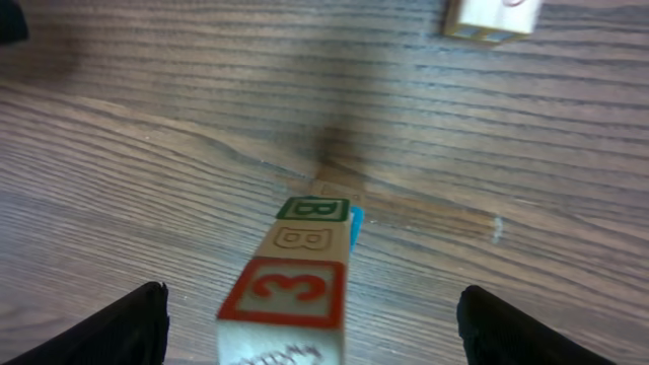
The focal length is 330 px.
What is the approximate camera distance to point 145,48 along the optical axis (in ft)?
0.589

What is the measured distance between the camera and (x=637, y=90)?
15.7cm

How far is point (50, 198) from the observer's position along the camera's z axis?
21.3 centimetres

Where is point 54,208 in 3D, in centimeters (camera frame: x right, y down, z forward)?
(-17.7, 1.8, 21.5)

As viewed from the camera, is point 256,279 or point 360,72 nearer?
point 256,279

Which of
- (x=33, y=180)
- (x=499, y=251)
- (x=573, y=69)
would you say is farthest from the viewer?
(x=33, y=180)

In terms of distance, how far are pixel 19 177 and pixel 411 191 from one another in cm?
24.8

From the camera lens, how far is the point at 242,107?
0.597ft

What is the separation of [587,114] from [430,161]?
79 millimetres

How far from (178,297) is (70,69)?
0.510 ft

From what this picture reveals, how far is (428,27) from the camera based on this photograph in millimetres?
160

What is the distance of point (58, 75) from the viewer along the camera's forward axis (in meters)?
0.190

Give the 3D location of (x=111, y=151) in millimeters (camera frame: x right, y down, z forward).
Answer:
(-128, -18, 199)

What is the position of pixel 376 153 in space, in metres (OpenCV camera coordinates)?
(0.030, -0.015, 0.180)

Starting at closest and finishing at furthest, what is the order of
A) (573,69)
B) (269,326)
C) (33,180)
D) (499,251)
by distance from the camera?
(269,326) < (573,69) < (499,251) < (33,180)

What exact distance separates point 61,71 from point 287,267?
0.191 meters

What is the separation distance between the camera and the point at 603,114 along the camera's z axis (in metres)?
0.161

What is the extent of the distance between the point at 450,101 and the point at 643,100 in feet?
0.295

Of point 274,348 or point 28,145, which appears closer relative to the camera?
point 274,348

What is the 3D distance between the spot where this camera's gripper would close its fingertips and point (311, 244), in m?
0.021

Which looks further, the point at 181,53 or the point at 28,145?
the point at 28,145

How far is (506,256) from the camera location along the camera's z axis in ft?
0.613

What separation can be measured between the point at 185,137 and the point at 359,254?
124 mm

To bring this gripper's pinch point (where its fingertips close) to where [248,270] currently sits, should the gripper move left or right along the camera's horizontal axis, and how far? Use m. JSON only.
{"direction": "left", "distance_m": 0.021}

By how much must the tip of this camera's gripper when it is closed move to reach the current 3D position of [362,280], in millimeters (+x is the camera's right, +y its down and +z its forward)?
(25, 26, 107)

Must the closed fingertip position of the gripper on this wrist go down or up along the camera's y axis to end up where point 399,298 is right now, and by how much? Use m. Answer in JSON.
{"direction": "down", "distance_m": 0.038}

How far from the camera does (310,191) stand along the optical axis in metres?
0.190
